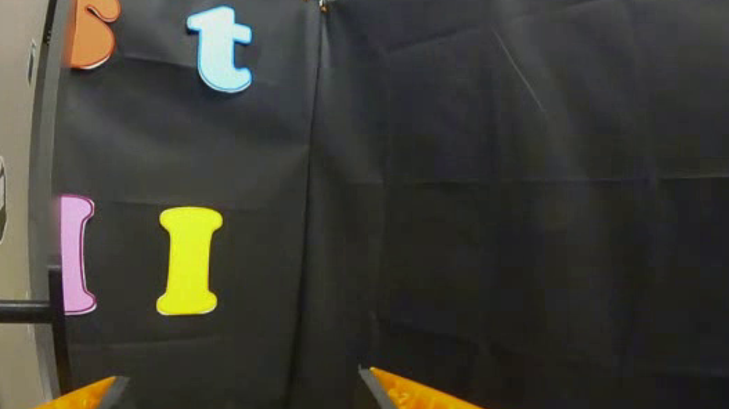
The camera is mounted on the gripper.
between pixel (497, 286) and pixel (288, 10) which is further from camera
Pixel (288, 10), I'd say.

How far apart are pixel (288, 10) and pixel (78, 73) in real space, point to point in millimetres?
Looks like 587 millimetres.

What's the additional depth of pixel (213, 243) compared with pixel (522, 50) in millimetres?
Around 219 millimetres, I think.

Along the viewing direction, how far away is pixel (437, 148) in millimetres?
Close to 814 millimetres.

Depth-wise, pixel (78, 73) or pixel (278, 172): which comes first?
Going with pixel (78, 73).

